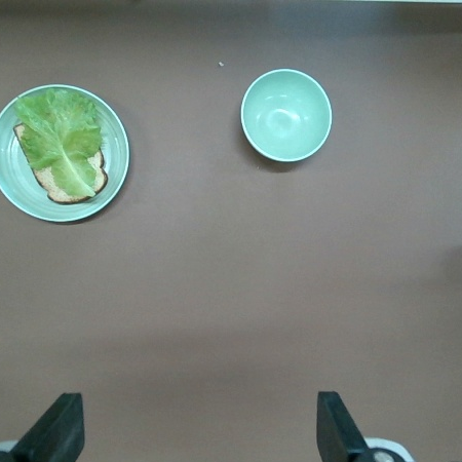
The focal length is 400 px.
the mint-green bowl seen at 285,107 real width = 5.3 inches.
